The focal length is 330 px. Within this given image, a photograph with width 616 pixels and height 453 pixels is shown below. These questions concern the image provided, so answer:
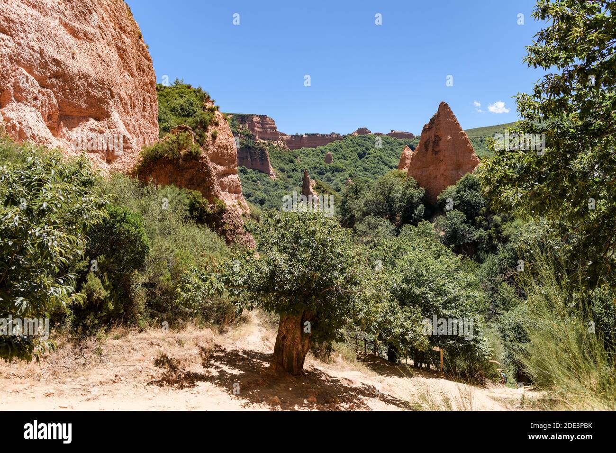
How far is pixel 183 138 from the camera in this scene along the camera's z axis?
55.8 ft

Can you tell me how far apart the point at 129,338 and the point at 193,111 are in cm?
1759

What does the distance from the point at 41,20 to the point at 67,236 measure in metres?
12.8

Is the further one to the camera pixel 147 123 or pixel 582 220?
pixel 147 123

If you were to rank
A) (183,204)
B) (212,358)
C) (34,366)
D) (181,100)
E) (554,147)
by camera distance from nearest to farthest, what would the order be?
(554,147) < (34,366) < (212,358) < (183,204) < (181,100)

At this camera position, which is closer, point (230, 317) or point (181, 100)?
point (230, 317)

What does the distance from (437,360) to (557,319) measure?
12.4 metres

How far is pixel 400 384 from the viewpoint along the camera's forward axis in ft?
37.2

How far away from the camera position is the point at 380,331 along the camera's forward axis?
11.9 meters

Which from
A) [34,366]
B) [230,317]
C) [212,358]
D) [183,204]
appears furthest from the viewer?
[183,204]

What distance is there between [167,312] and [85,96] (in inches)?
390

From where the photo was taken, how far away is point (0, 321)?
3797mm

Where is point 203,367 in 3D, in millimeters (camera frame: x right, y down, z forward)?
(-2868, 3865, 8883)

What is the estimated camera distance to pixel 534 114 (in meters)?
5.78

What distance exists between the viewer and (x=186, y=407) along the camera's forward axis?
251 inches

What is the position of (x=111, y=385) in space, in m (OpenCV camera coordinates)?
(-4.18, 3.39, 6.91)

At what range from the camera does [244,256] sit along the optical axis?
9.55m

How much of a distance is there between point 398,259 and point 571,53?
12.4 metres

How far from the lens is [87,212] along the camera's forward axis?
499 cm

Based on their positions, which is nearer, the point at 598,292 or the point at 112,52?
the point at 598,292

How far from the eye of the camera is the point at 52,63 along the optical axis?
39.9 feet

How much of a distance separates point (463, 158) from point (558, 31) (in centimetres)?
3499

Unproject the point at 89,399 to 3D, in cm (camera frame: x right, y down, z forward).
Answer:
(-420, 332, 625)
